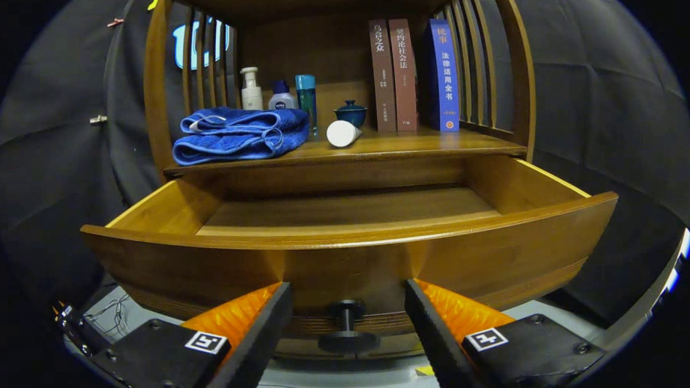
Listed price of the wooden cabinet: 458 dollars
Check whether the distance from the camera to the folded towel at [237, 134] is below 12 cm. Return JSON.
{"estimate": false}

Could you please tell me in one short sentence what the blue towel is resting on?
The blue towel is resting on the wooden shelf above the open drawer.

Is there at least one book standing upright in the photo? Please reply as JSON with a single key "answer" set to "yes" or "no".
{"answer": "yes"}

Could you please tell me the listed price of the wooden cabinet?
458 dollars

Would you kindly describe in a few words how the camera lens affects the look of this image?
Wide fisheye distortion with dark corners

